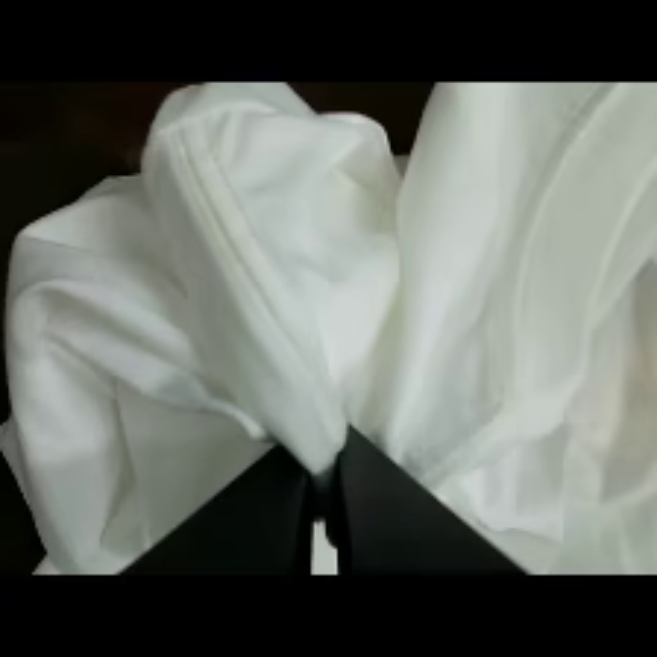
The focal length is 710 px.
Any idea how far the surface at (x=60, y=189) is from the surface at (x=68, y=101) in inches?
0.9 in
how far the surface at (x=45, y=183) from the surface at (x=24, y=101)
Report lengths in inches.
0.9 in
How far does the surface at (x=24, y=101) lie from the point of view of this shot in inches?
7.3 in
